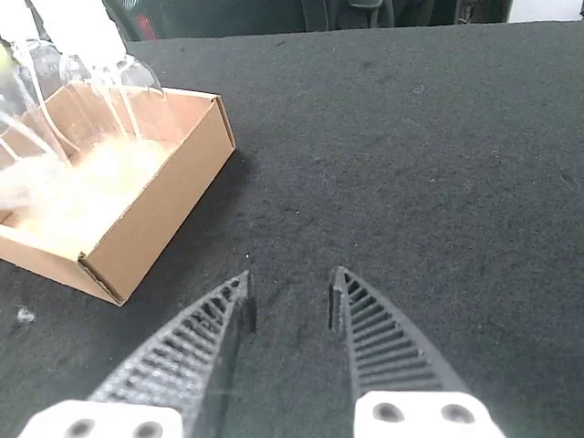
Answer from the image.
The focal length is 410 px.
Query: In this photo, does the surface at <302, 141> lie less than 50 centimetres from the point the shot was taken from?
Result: yes
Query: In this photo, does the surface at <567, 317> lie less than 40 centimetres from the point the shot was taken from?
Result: yes
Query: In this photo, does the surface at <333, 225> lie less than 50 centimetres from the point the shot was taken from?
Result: yes
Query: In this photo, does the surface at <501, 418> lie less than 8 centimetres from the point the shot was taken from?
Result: no
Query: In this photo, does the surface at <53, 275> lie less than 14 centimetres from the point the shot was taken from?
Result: no
